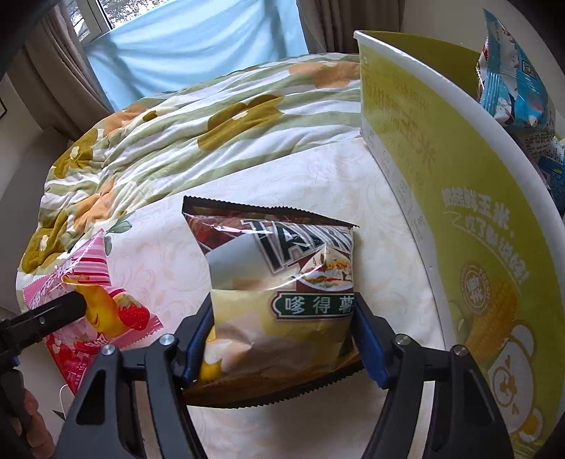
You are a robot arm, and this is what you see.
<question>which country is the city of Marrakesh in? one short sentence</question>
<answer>Marrakesh is in Morocco.</answer>
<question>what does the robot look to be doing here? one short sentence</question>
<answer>It seems to be picking up or placing a packaged snack with a gripper.</answer>
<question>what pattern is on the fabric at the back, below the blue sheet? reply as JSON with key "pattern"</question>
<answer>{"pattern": "floral"}</answer>
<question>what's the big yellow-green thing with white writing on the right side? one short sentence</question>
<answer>It's an open cardboard box with a snack packet sticking out of the top.</answer>
<question>distance camera the yellow box at (441,169)</question>
<answer>85 mm.</answer>
<question>How far is pixel (417,315) away from pixel (128,185)?</question>
<answer>775 mm.</answer>
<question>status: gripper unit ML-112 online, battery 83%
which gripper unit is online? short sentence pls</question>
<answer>Gripper unit ML-112 is online.</answer>
